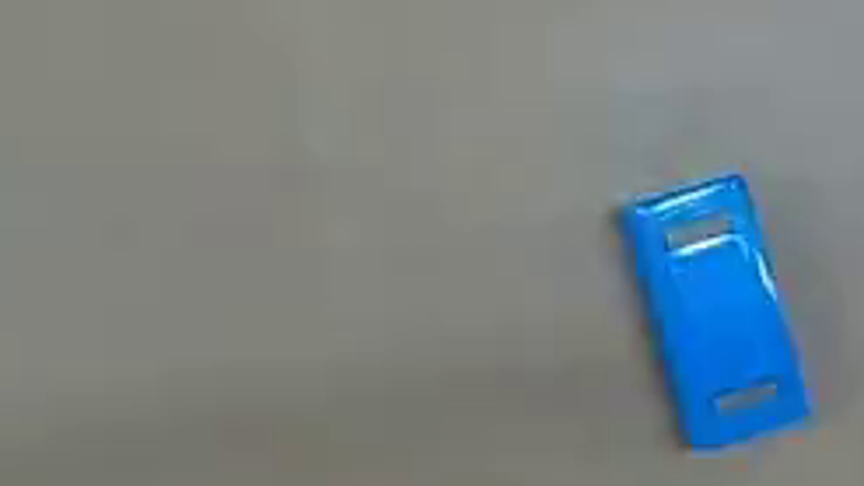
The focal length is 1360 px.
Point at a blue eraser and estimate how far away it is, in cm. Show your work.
Location: (697, 239)
Edges: (681, 190), (752, 436)
Span in the image = √((752 − 681)² + (436 − 190)²) = 256 px
Actual span ≈ 10.6 cm
Distance = focal length × actual span ÷ span in the image = 1360 × 10.6 ÷ 256 = 56.3 cm
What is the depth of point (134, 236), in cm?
59.3
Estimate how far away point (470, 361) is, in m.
0.595
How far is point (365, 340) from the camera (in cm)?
59.4
